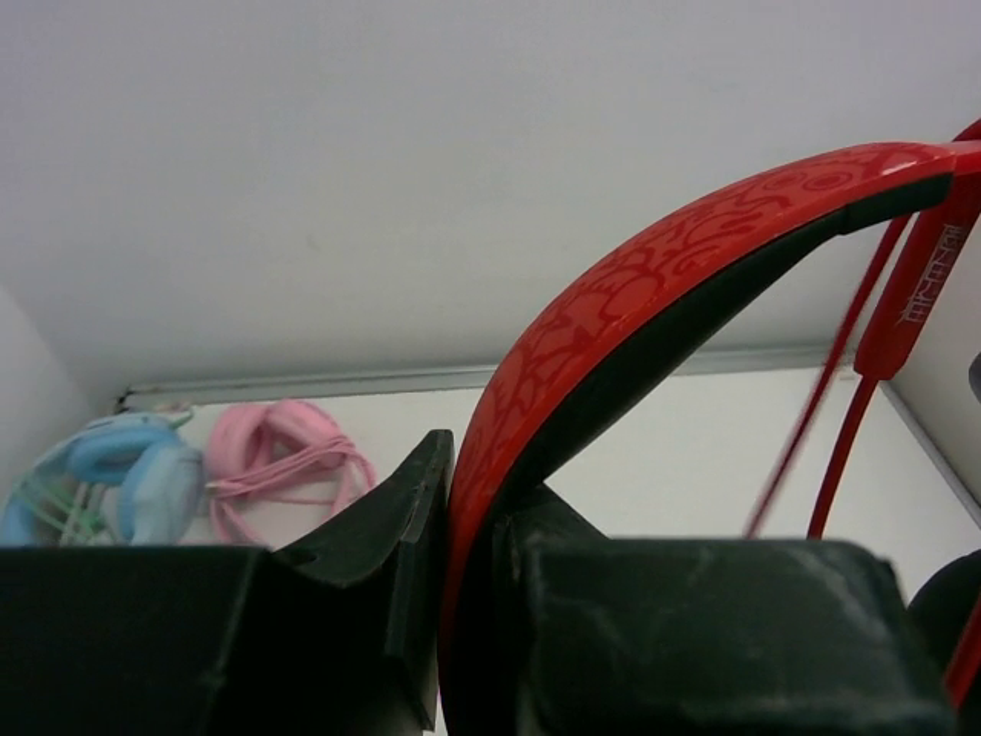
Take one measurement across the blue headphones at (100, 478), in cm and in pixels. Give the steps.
Actual size: about 20.2 cm
Opposite edges: (19, 479), (202, 477)
Size in pixels = sqrt((202 - 19)^2 + (479 - 477)^2) = 183 px
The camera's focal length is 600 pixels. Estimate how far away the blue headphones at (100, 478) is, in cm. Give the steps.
Depth = focal length * actual size / size in pixels = 600 * 20.2 / 183 = 66.2 cm
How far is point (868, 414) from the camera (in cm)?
88.3
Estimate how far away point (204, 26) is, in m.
0.555
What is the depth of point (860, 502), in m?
0.782
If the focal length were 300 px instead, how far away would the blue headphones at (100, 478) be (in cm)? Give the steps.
Depth = focal length * actual size / size in pixels = 300 * 20.2 / 183 = 33.1 cm
